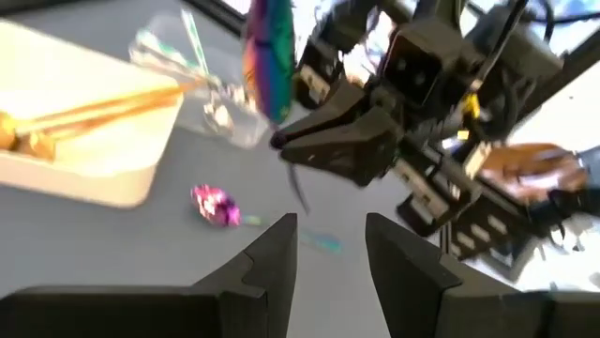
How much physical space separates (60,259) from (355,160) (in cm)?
27.2

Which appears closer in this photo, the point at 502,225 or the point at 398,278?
the point at 398,278

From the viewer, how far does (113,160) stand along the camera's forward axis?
344 mm

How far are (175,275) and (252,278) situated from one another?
0.279 metres

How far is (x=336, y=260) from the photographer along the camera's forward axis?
39.9 cm

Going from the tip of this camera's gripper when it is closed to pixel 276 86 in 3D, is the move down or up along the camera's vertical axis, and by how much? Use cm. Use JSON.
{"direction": "up", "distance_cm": 6.1}

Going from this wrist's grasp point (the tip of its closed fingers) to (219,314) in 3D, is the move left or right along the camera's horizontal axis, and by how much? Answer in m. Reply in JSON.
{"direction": "left", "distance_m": 0.020}

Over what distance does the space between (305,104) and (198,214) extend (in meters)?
0.181

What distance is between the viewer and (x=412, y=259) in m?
0.071

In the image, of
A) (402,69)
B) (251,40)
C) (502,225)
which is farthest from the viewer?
(502,225)

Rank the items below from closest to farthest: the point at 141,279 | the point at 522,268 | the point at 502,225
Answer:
the point at 141,279
the point at 502,225
the point at 522,268

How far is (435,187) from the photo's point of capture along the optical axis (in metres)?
0.214

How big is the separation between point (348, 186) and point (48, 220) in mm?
384

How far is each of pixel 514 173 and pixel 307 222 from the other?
115.3 cm

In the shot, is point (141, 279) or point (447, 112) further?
point (141, 279)

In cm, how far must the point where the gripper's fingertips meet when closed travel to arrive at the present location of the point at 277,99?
7.5

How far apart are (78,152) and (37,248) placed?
11.1cm

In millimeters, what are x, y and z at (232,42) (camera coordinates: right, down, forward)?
(-142, -259, 606)

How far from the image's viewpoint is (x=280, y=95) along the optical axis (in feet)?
0.499

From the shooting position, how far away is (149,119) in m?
0.354

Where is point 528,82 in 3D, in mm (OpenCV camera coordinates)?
(180, -72, 239)

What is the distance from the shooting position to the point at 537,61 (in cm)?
22.6

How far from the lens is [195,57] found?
0.452m

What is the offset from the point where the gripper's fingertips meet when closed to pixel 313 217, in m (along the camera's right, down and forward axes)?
(0.005, 0.044, 0.319)

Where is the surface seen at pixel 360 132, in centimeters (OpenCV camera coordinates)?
(3.9, -2.6, 20.4)

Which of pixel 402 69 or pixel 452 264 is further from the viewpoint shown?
pixel 402 69

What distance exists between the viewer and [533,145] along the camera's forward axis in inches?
46.74
